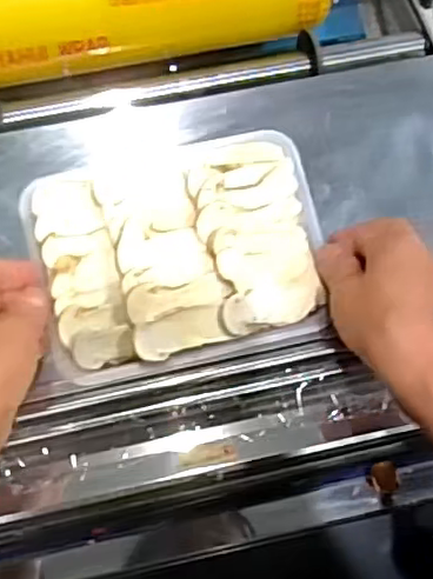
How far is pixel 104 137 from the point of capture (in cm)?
49.1

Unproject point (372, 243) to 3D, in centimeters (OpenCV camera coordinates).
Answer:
(9.3, -2.6, 42.0)

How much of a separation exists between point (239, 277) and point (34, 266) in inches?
5.03

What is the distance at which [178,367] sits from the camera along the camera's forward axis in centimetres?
42.9

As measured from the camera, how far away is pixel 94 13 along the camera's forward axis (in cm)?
50.1

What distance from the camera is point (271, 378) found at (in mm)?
442

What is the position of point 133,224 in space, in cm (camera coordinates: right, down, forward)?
(-5.1, -3.9, 43.7)

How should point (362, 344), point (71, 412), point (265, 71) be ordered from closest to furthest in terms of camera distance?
point (362, 344) → point (71, 412) → point (265, 71)

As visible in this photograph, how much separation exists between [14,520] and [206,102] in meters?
0.318

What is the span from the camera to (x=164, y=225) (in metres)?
0.442

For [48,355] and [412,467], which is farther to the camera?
[412,467]

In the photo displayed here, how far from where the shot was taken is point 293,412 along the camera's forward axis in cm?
44.2

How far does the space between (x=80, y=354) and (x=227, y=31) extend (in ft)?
0.859

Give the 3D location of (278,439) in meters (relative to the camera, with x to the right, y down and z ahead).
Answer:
(0.040, 0.097, 0.440)

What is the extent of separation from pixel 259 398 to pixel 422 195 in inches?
7.22

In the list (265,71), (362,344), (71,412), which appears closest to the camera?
(362,344)

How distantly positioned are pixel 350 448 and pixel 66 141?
28.0 centimetres

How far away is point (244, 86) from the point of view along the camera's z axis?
530 millimetres

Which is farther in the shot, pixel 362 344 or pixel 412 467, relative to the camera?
pixel 412 467

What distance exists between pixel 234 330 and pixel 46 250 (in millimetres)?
125

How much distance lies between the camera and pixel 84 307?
1.409 feet

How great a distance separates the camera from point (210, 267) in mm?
441

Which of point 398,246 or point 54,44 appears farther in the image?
point 54,44
